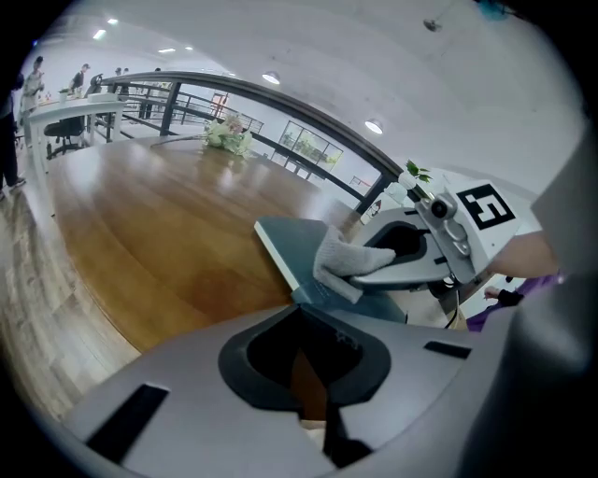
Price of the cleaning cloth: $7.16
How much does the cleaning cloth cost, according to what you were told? $7.16
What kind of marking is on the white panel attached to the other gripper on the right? A black-and-white square fiducial marker
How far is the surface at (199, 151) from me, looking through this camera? 26.8 centimetres.
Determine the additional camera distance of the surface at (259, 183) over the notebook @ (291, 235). 12.4 centimetres.
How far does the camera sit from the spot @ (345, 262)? 11.0 centimetres.
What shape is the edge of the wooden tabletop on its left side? The left edge of the tabletop looks curved and rounded through your wide-angle lens.
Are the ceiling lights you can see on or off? Switched on
